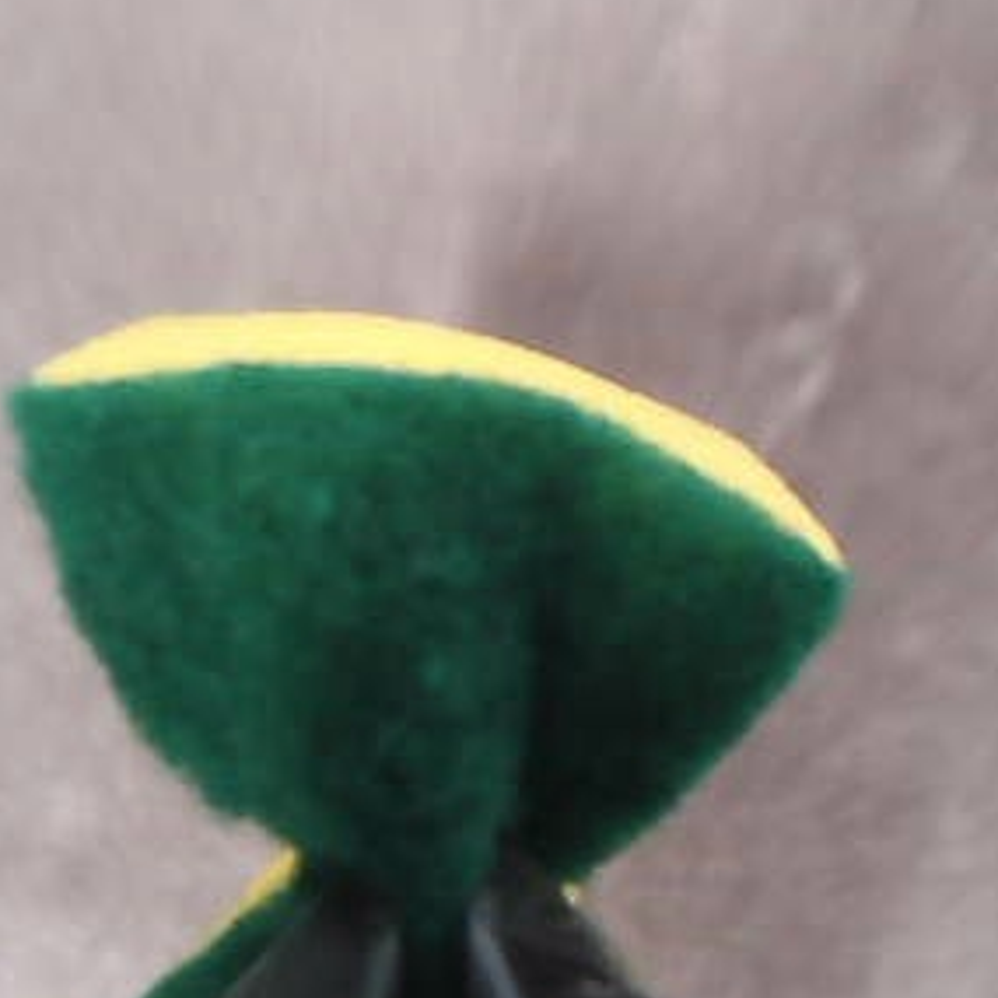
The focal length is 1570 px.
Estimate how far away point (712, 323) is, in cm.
20.1
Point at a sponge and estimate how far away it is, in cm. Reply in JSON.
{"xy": [425, 590], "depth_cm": 13.3}
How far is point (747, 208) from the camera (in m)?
0.202
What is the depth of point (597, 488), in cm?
13.9
